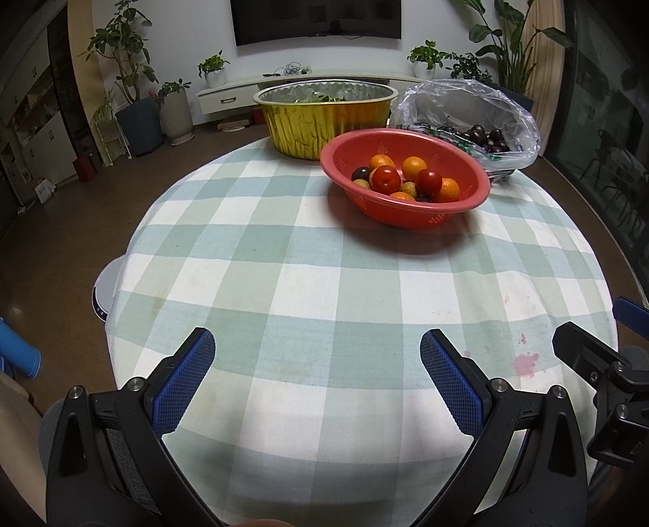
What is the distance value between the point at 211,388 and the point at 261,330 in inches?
2.40

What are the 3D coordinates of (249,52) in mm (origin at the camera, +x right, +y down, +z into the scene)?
(-558, -1712, 1483)

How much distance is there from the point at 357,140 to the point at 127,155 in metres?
2.78

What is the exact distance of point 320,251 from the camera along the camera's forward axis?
0.24 meters

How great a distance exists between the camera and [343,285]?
0.695 ft

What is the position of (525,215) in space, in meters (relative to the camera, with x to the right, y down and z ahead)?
(0.305, -0.065, 0.267)

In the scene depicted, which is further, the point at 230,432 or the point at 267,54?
the point at 267,54

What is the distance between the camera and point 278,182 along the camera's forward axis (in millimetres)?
326

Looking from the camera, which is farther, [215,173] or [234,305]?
[215,173]

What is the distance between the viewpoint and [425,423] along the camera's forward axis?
13.1 cm

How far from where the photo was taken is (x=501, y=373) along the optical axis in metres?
0.14

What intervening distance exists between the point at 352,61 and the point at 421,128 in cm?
190.1

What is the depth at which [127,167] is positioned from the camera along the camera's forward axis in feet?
5.59

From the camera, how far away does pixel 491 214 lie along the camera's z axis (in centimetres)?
27.0

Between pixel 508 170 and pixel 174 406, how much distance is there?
16.36 inches

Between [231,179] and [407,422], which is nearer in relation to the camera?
[407,422]

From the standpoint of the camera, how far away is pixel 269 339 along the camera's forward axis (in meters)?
0.18
